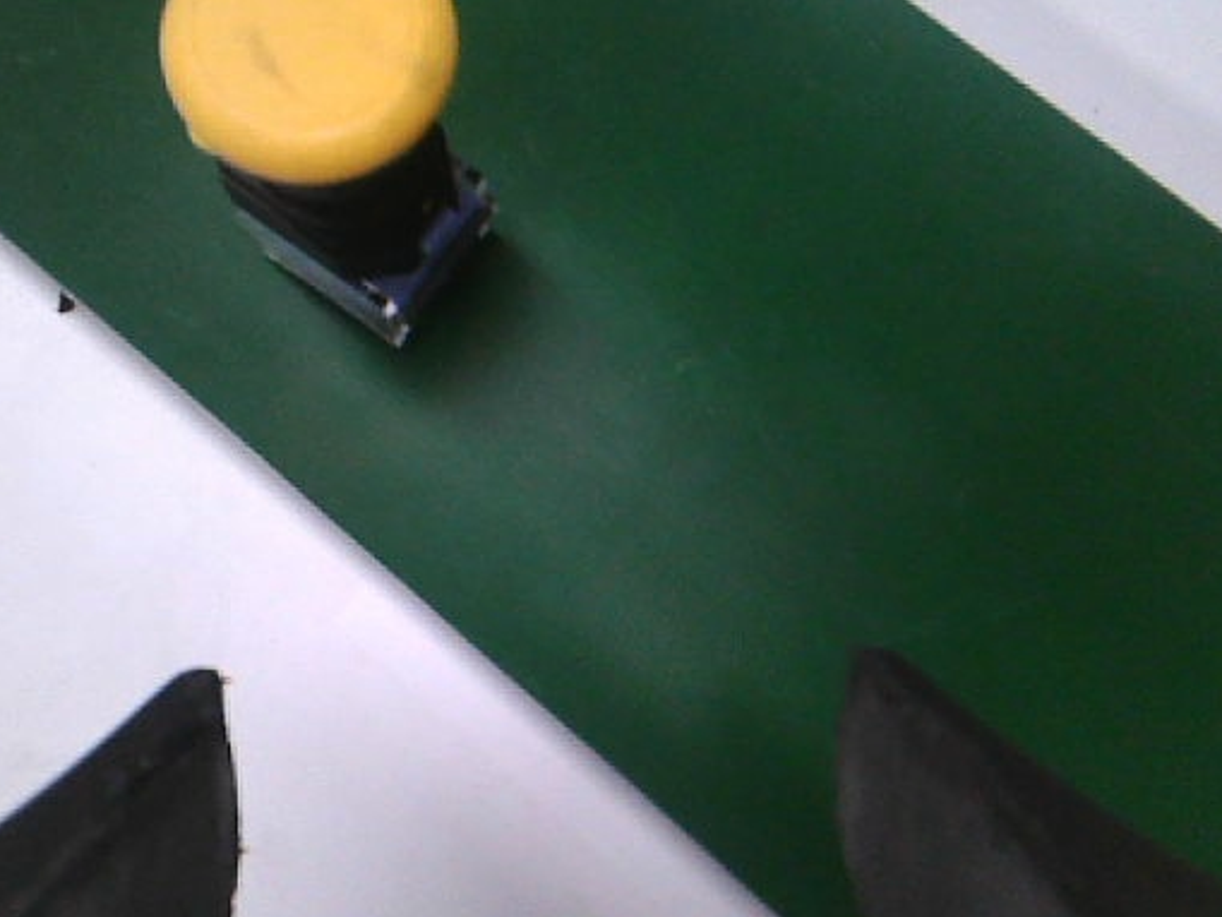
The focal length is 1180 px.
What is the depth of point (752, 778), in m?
0.204
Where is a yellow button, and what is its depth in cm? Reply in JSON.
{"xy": [310, 20], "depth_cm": 11.3}
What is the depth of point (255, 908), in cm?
26.4
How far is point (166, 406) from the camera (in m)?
0.289
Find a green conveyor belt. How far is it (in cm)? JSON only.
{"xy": [829, 356], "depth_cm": 21.9}
